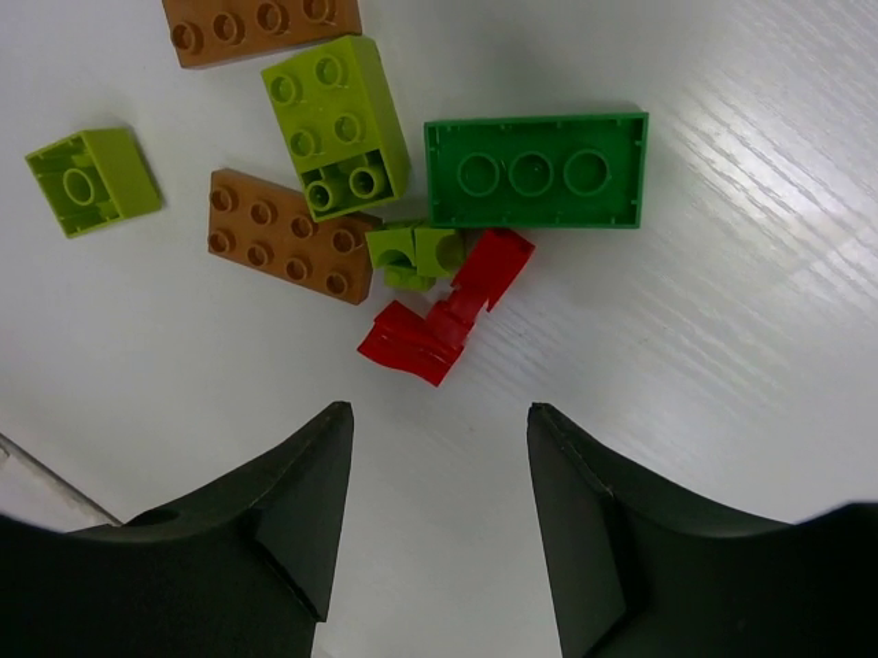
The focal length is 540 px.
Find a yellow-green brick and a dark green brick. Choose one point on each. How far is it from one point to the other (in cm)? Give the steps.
Yellow-green brick: at (336, 124), depth ~ 15.7 cm
Dark green brick: at (535, 169), depth ~ 15.9 cm
Difference across the image ~ 6.0 cm
Depth difference = 15.9 - 15.7 = 0.2 cm
Distance = sqrt(difference across the image**2 + depth difference**2) = sqrt(6.0**2 + 0.2**2) = 6.0 cm
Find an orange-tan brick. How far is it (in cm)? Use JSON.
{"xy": [288, 236], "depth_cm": 19.1}
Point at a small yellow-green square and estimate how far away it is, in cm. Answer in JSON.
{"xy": [89, 178], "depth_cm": 19.1}
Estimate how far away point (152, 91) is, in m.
0.193
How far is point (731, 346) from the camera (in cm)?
17.3
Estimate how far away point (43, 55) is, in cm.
20.0
